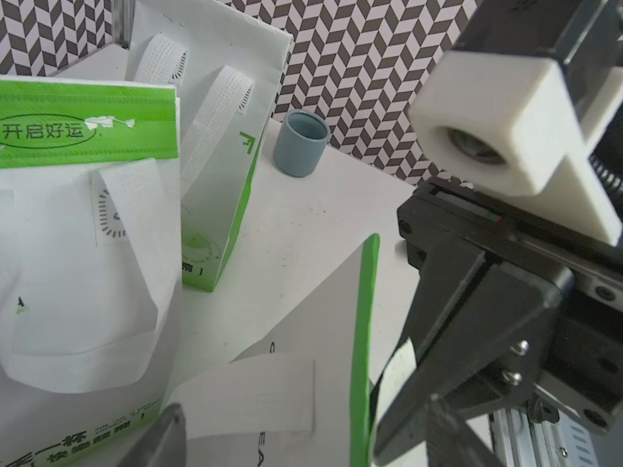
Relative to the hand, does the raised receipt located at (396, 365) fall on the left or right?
I'm going with right.
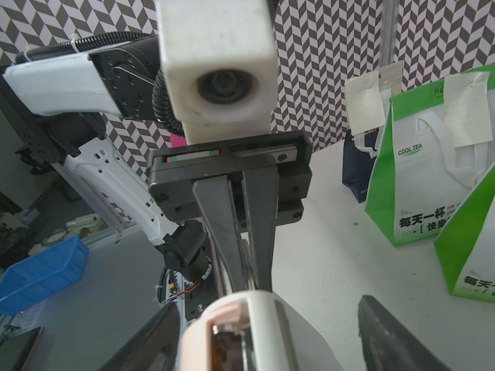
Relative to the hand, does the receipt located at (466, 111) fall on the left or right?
I'm going with right.
